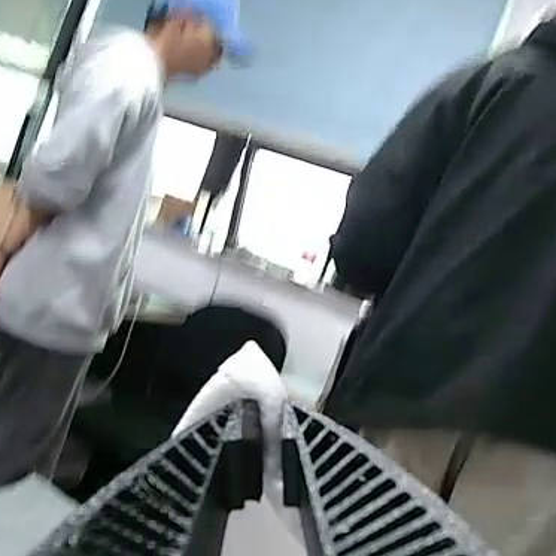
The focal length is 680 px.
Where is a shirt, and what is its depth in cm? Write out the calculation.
Position in the image: (61, 294)
Opposite edges: (49, 347), (118, 31)
Apparent span = sqrt((118 - 49)**2 + (347 - 31)**2) = 323 px
Real span ~ 54.7 cm
Depth = focal length * real span / apparent span = 680 * 54.7 / 323 = 115.2 cm
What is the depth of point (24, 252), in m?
1.15
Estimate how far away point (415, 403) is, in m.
0.74
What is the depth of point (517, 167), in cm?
72.2
